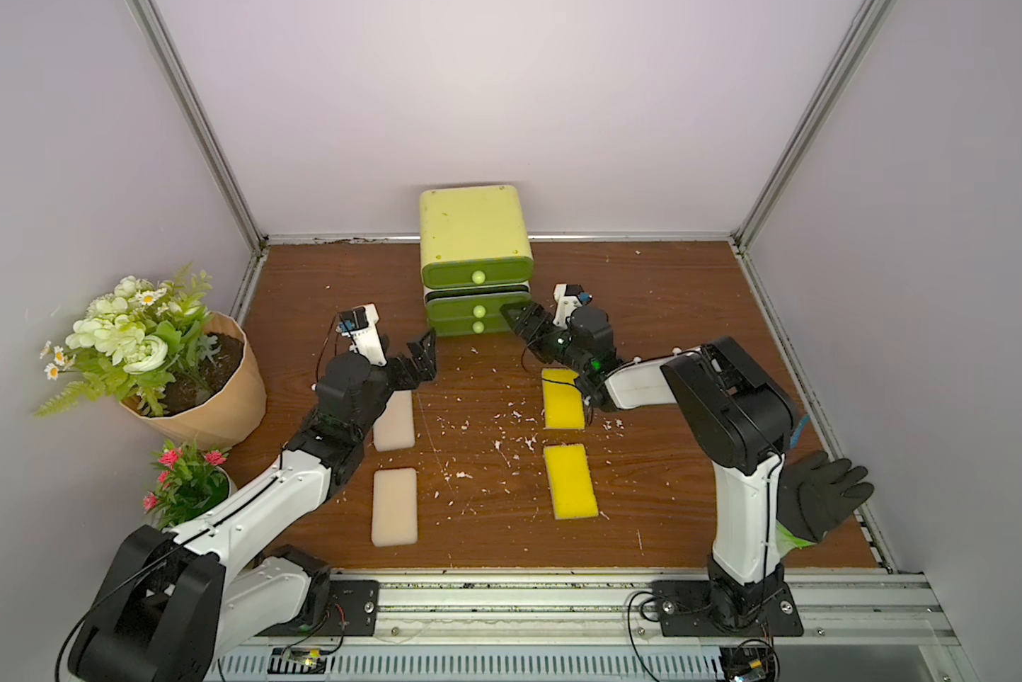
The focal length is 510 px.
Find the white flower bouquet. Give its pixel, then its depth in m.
(131, 341), 0.669 m
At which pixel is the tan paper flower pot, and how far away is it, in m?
(233, 413), 0.792 m
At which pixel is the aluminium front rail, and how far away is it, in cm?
(420, 611), 76.3 cm
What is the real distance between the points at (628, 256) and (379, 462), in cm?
73.1
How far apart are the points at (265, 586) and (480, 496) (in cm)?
37.4
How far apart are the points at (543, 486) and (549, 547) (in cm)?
9.2
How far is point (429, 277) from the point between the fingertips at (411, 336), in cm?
12.2
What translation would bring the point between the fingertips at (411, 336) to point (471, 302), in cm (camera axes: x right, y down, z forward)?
9.8, -5.2, 11.1
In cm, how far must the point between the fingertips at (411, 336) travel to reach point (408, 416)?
18.0
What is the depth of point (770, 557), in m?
0.630
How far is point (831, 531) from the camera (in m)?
0.810
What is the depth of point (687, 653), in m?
0.717
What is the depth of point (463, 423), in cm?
94.1
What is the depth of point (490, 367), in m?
1.010
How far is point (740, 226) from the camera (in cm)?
124.5
